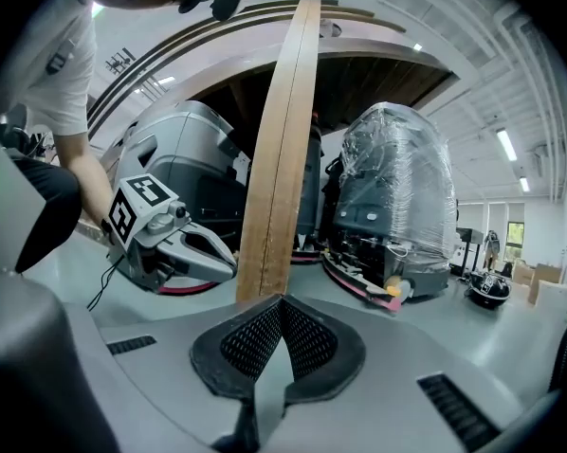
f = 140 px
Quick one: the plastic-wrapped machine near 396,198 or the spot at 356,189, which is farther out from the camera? The spot at 356,189.
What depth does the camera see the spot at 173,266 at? 15.4 cm.
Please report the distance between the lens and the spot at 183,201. 38.9 cm.
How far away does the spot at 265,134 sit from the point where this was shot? 37.9 cm.
